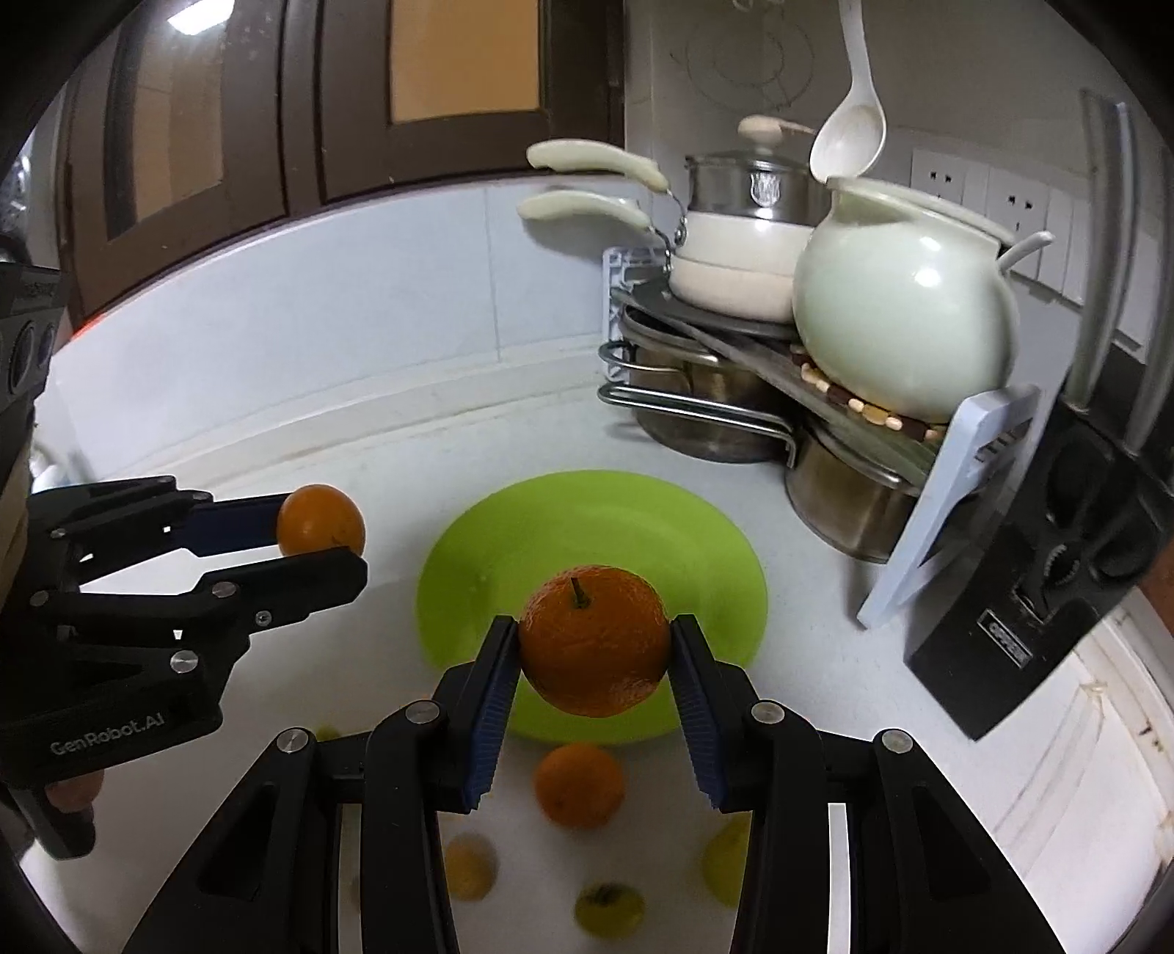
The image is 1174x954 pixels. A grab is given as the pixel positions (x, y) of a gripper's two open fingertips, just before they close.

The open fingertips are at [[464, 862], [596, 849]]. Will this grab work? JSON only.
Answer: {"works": false, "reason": "slips"}

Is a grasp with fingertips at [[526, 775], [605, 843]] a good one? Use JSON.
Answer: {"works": true}

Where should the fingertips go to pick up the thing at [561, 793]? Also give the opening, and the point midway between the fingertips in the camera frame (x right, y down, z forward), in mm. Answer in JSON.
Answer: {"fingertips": [[516, 801], [643, 785]], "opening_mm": 62, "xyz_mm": [-7, 139, 184]}

